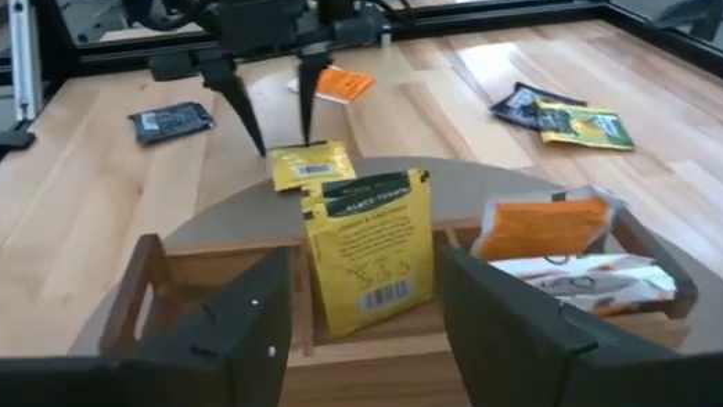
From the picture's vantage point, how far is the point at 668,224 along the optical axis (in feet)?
1.032

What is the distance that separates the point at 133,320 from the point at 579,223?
21.3 centimetres

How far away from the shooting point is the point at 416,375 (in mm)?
197

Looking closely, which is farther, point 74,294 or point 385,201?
point 74,294

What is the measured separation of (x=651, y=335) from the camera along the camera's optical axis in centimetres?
19.4

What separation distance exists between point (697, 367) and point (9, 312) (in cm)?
33.7

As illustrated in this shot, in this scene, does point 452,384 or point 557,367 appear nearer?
point 557,367

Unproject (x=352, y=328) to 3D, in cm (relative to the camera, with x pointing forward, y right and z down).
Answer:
(23.7, -0.5, 6.5)

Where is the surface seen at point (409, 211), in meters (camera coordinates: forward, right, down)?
(0.228, 0.023, 0.004)

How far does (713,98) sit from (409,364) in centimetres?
44.2

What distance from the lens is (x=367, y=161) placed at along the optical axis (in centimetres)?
37.9

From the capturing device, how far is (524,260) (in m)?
0.197

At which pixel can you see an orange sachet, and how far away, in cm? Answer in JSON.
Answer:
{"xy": [340, 83], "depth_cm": 48.5}

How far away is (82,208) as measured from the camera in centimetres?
33.9

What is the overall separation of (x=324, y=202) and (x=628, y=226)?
0.463ft

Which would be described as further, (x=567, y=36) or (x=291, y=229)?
(x=567, y=36)

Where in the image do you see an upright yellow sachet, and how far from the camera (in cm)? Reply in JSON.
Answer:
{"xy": [367, 249], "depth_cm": 22.5}

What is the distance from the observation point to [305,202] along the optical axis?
0.715 ft

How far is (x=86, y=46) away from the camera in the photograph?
57.9 cm
